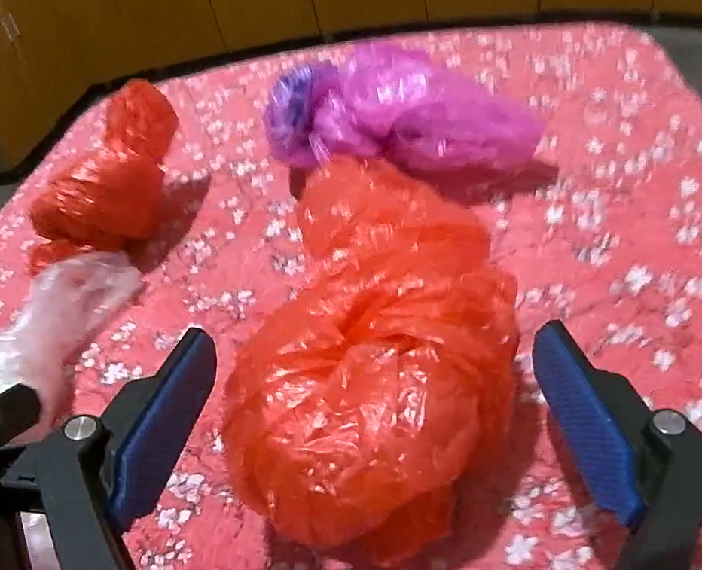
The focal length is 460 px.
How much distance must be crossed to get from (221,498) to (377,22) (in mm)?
1547

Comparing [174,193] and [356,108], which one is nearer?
[356,108]

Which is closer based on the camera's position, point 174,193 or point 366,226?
point 366,226

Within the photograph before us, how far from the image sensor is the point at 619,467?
0.227 ft

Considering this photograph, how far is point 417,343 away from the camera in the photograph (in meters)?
0.099

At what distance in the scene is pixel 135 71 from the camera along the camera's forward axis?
1642 millimetres

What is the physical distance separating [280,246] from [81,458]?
0.506 feet

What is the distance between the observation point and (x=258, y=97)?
0.316m

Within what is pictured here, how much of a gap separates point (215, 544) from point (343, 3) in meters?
1.561

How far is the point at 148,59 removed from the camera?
1.592 metres

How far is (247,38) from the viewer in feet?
4.850

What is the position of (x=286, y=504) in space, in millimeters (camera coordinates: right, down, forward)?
(-14, 47, 90)

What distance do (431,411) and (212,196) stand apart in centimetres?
20.2

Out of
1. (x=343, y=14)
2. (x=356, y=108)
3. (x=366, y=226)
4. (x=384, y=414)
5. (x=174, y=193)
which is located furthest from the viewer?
(x=343, y=14)

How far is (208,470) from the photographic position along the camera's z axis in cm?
15.2

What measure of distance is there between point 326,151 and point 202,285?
8.5cm

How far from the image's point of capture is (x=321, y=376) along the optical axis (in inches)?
3.91

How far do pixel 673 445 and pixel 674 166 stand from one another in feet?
0.583

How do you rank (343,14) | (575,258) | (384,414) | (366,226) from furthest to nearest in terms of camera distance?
1. (343,14)
2. (575,258)
3. (366,226)
4. (384,414)

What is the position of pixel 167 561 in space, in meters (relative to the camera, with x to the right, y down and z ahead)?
(-0.064, 0.099, 0.132)

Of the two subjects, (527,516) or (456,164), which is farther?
(456,164)

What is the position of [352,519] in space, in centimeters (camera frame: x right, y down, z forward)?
(0.0, 4.8, 8.6)

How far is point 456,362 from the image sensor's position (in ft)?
0.319
